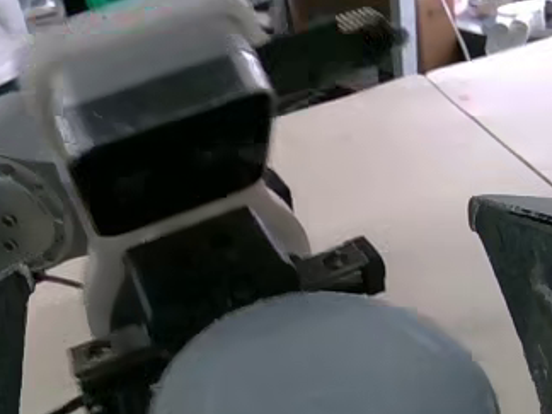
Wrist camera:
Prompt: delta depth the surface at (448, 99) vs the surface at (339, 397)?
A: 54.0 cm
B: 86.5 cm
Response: A

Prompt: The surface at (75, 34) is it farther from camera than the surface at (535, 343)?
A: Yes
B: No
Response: A

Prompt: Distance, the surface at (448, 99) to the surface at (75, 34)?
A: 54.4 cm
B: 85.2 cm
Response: A

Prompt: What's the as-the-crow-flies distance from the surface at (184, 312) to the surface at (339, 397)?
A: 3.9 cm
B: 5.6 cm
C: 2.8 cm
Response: B

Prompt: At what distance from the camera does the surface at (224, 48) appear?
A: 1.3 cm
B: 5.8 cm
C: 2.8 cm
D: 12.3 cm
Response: D

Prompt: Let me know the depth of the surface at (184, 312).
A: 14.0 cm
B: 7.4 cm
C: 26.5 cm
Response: A

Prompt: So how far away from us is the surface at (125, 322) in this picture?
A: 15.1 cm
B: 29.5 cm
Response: A

